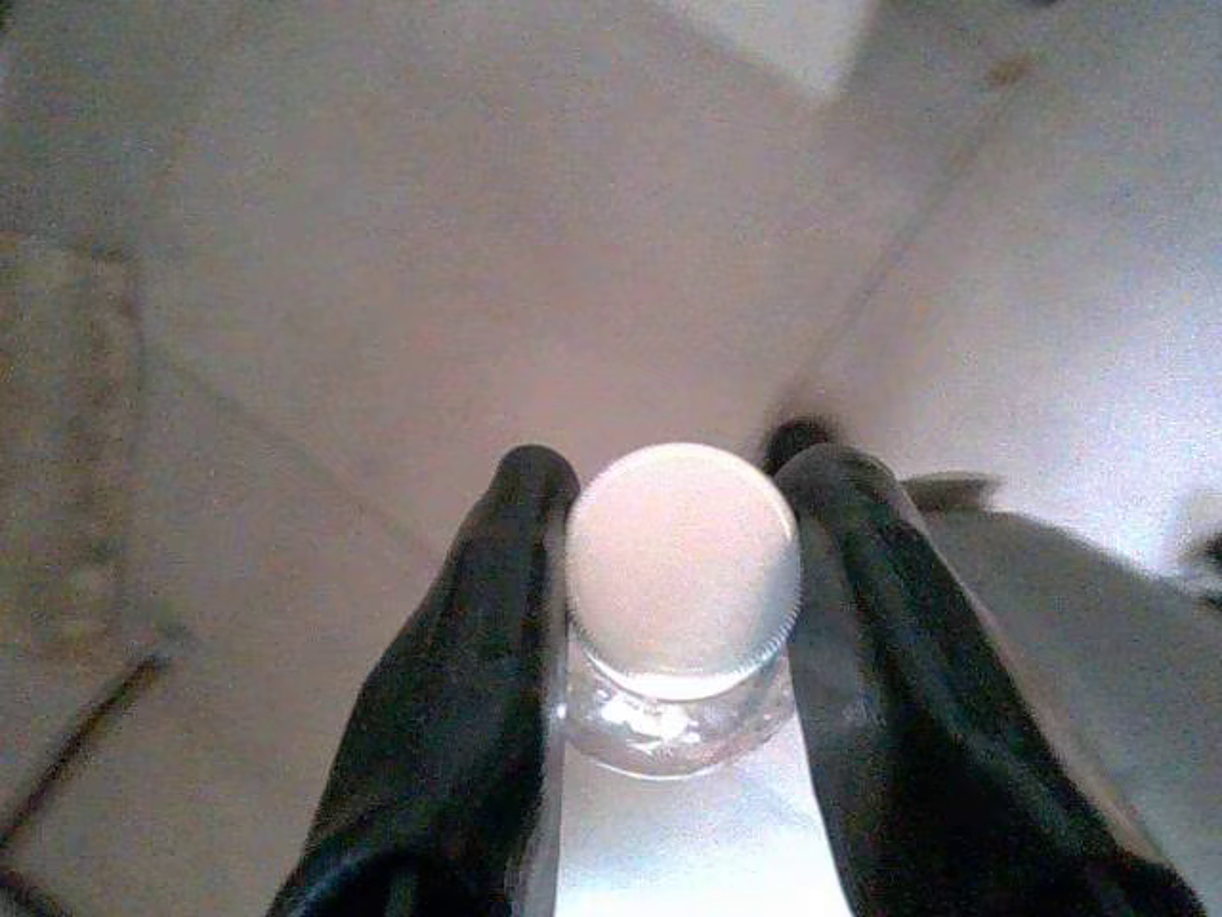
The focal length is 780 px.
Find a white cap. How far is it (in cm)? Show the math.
Position in the image: (680, 564)
Edge pixels: (682, 444), (682, 700)
Apparent span = 700 - 444 = 256 px
Real span ~ 2.8 cm
Depth = focal length * real span / apparent span = 780 * 2.8 / 256 = 8.5 cm
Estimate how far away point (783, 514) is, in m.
0.087
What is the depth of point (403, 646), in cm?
7.0
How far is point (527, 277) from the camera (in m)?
0.643
